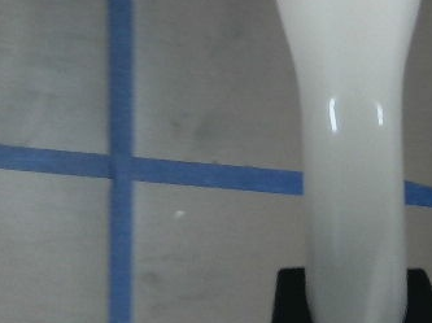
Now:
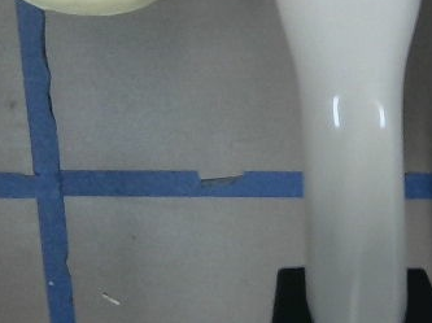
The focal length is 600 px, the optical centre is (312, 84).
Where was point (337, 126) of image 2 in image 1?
moved
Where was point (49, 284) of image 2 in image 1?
out of view
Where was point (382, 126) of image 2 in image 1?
moved
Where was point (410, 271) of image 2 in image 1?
on the gripper
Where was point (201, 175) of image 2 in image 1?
out of view
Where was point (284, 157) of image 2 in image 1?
out of view
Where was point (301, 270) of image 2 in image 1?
on the gripper
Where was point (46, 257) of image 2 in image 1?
out of view
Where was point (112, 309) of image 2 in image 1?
out of view
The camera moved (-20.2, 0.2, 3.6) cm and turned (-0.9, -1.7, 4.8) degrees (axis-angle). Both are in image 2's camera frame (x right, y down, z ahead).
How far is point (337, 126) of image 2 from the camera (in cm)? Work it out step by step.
In image 1: it moved, so can't triangulate
Depth ≈ 12.5 cm
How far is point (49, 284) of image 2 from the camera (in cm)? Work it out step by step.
In image 1: out of view, so can't triangulate
Depth ≈ 22.3 cm
